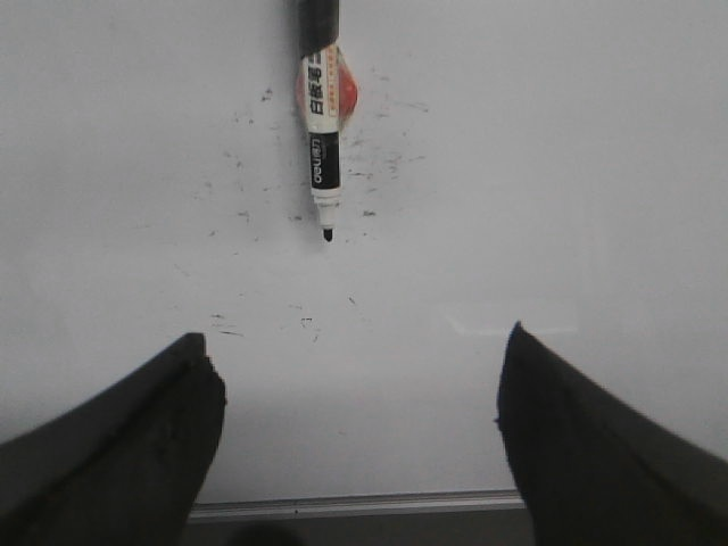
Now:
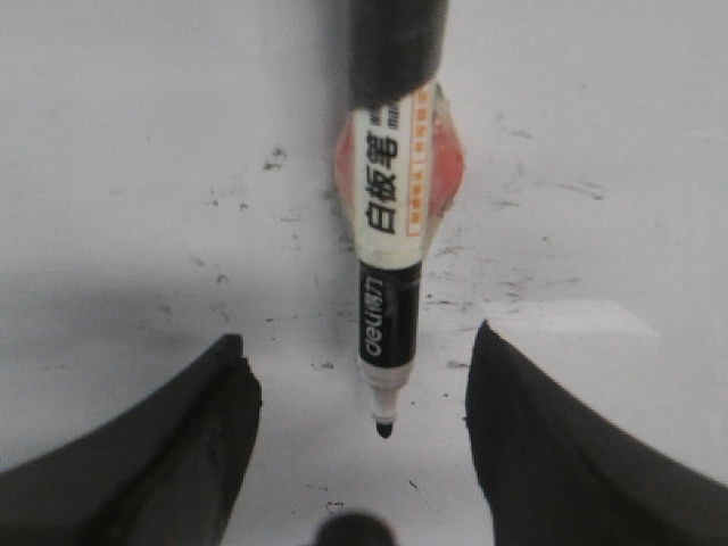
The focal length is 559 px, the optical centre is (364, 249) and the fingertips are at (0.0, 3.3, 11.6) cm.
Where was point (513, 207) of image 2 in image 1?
[386, 117]
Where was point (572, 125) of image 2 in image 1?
[408, 73]
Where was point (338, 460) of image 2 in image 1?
[306, 285]
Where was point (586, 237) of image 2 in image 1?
[424, 132]
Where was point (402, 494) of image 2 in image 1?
[345, 309]
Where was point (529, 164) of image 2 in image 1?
[391, 94]
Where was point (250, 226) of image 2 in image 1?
[255, 133]
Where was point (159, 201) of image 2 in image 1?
[208, 120]
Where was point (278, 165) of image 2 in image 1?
[268, 98]
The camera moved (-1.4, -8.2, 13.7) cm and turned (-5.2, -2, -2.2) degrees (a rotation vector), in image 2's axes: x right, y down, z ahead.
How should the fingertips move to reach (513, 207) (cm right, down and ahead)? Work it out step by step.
In image 1: (386, 117)
Lens distortion: small
With the camera's turn undone = (386, 117) rotated by (5.2, 2, 2.2) degrees = (413, 63)
Disparity in y = 63 − 207 = -144 px
Pixels from centre = 63 − 249 = -186 px
Depth = (focal length × move down − pixels from centre × move ahead) / disparity = (559 × (-8.2) − (-186) × 13.7) / (-144) = (-4583.8 − (-2548.2)) / (-144) = -2035.6 / (-144) = 14.1 cm
Right of the camera = (x − centre x) × depth / focal length = (513 − 364) × 14.1 / 559 = 3.8 cm
Down from the camera = (y − centre y) × depth / focal length = (207 − 249) × 14.1 / 559 = -1.1 cm
From the fingertips = (right, down, depth) − fingertips = (3.8, -1.1, 14.1) − (0.0, 3.3, 11.6) = (3.8, -4.4, 2.5) cm
Is that point where the fingertips would close? no
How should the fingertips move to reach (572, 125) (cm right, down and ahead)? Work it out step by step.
In image 1: (408, 73)
Lens distortion: small
With the camera's turn undone = (408, 73) rotated by (5.2, 2, 2.2) degrees = (438, 17)
Disparity in x = 438 − 572 = -134 px
Pixels from centre = 438 − 364 = 74 px
Depth = (focal length × move right − pixels from centre × move ahead) / disparity = (559 × (-1.4) − 74 × 13.7) / (-134) = (-782.6 − 1013.8) / (-134) = -1796.4 / (-134) = 13.4 cm
Right of the camera = (x − centre x) × depth / focal length = (572 − 364) × 13.4 / 559 = 5.0 cm
Down from the camera = (y − centre y) × depth / focal length = (125 − 249) × 13.4 / 559 = -3.0 cm
From the fingertips = (right, down, depth) − fingertips = (5.0, -3.0, 13.4) − (0.0, 3.3, 11.6) = (5.0, -6.3, 1.8) cm
Is that point where the fingertips would close? no
